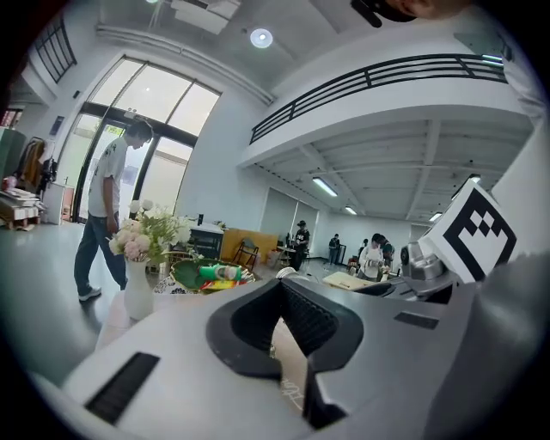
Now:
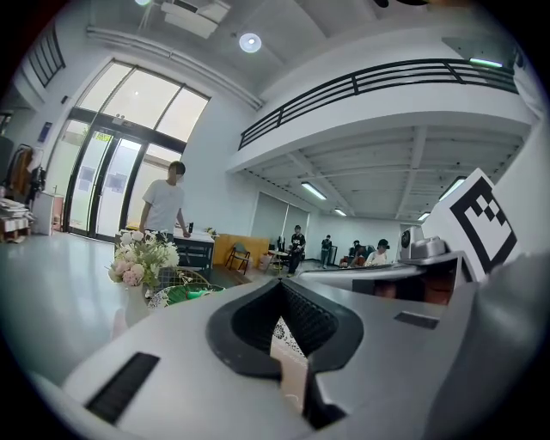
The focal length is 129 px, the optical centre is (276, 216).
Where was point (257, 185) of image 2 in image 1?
[267, 180]
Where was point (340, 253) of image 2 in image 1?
[349, 252]
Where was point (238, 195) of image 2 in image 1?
[248, 190]
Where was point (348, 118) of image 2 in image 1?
[362, 110]
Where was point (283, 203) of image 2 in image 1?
[292, 199]
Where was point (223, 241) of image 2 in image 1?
[232, 235]
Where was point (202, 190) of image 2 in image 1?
[212, 184]
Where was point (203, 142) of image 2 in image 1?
[214, 136]
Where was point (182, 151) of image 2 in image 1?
[194, 145]
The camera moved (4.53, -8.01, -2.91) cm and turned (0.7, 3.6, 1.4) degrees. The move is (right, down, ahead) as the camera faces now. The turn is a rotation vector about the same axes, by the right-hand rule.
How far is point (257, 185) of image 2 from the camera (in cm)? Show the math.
Match in image 1: (267, 180)
Lens distortion: small
Corrected for the turn = (267, 180) rotated by (-0.7, -3.6, -1.4) degrees = (258, 182)
Parallax in y = 182 - 185 = -3 px, too small to triangulate
Depth by eye: about 404.7 cm
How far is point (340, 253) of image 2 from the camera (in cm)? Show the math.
Match in image 1: (349, 252)
Lens distortion: too large to triangulate
Depth by eye: about 512.1 cm
